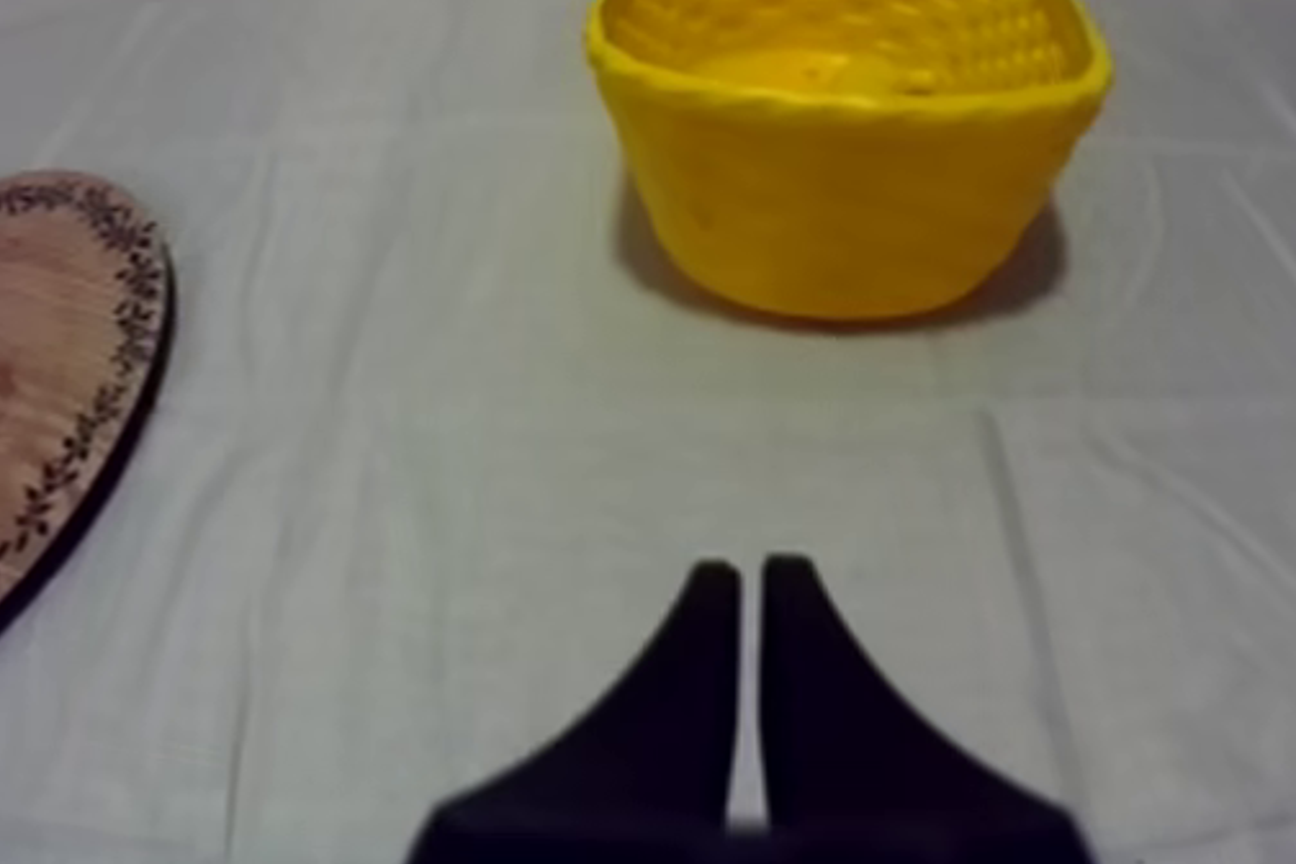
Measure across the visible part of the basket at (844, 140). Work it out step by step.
True size ≈ 15.4 cm
Edges: (613, 120), (1094, 120)
Size in the image = 1094 - 613 = 481 px
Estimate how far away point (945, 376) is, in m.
0.350
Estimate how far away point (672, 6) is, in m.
0.426
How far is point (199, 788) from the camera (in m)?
0.232
